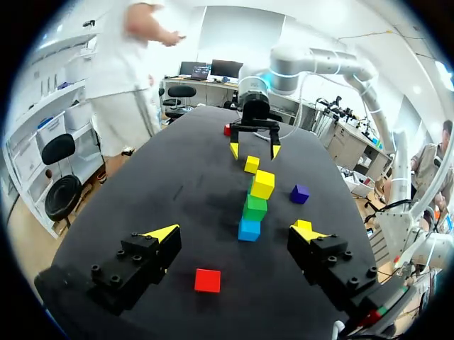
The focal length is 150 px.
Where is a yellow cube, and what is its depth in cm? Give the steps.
Location: (262, 188)
Edges: (259, 197), (267, 172)
Span in pixels = √((267 - 259)² + (197 - 172)²) = 26 px
Physical span ≈ 4.1 cm
Depth = focal length × physical span / span in pixels = 150 × 4.1 / 26 = 23.7 cm
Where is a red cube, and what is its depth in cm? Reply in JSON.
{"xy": [207, 279], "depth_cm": 14.9}
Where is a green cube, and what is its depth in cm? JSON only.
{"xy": [256, 207], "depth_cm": 21.7}
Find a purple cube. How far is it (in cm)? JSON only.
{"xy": [300, 194], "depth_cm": 30.5}
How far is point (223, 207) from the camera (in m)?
0.281
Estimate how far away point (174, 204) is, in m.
0.264
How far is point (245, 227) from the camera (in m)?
0.220
